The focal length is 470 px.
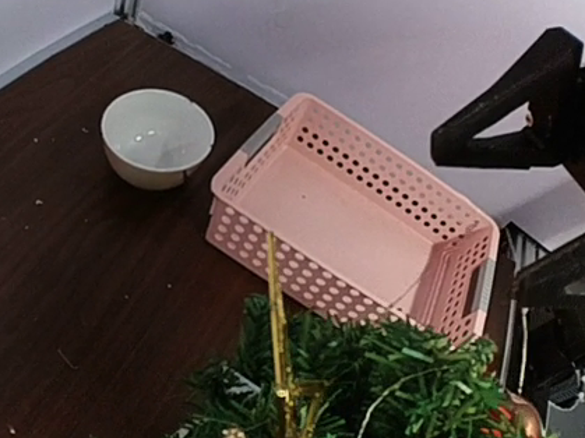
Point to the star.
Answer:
(275, 317)

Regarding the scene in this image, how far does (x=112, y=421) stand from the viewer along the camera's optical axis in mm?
338

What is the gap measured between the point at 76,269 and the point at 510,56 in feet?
1.814

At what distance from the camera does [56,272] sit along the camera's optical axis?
392 millimetres

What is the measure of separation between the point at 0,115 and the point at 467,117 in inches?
19.96

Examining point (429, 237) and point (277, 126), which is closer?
point (277, 126)

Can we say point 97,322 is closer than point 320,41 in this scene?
Yes

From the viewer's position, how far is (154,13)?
684 mm

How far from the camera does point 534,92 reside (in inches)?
6.57

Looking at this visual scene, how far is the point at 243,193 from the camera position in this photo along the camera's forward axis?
1.696ft

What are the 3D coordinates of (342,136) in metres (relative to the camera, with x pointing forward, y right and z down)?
(0.558, 0.061, -0.100)

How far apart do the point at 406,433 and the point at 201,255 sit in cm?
33.5

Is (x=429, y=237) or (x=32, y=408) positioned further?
(x=429, y=237)

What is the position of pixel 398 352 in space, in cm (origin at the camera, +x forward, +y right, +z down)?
(17.0, 4.0, 5.0)

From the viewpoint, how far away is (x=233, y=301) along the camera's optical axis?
17.52 inches

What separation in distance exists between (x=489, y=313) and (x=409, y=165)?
220mm

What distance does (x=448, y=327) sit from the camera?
0.464m

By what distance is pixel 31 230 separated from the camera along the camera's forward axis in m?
0.404
